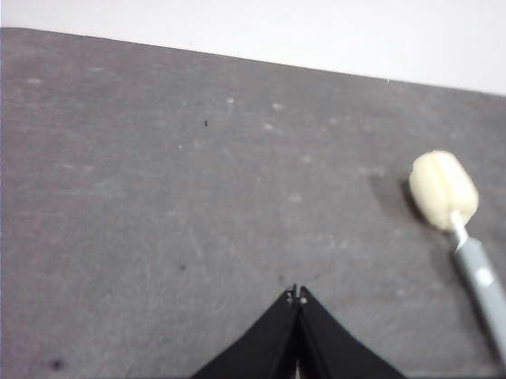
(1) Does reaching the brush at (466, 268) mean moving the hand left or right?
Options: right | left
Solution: right
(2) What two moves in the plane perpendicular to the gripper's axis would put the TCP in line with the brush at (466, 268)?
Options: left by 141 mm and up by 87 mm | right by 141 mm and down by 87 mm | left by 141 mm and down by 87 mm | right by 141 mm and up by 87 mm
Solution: right by 141 mm and down by 87 mm
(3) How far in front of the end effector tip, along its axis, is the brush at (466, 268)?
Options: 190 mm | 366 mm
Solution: 190 mm
